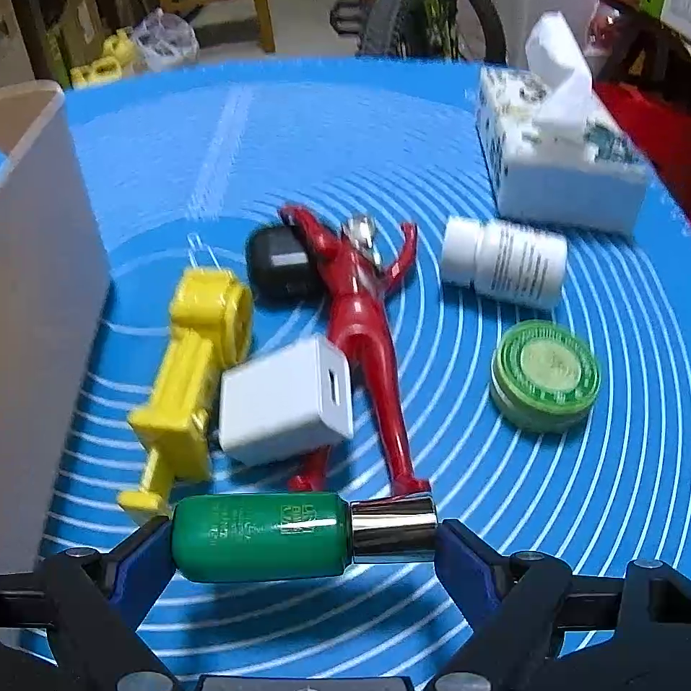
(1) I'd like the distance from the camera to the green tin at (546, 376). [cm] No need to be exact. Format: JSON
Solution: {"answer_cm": 21}
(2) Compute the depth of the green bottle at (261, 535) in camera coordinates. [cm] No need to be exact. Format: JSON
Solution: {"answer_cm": 13}
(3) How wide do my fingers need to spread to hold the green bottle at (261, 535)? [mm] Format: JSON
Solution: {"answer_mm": 23}
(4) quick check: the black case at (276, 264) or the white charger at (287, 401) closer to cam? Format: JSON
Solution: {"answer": "white charger"}
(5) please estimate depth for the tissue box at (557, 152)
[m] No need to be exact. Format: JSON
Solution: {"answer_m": 0.26}
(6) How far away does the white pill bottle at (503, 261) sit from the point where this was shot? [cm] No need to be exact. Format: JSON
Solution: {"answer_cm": 23}
